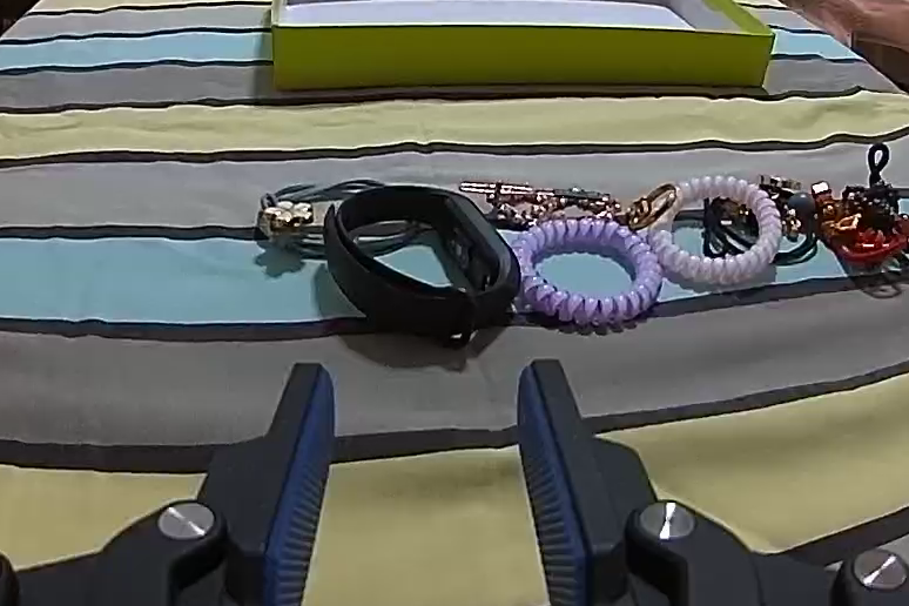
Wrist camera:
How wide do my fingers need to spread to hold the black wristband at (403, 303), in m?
I'd say 0.060 metres.
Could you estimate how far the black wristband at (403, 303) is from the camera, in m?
About 0.206 metres.
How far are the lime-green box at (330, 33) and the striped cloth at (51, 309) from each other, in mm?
roughly 187 millimetres
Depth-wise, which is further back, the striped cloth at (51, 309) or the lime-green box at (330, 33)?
The lime-green box is further.
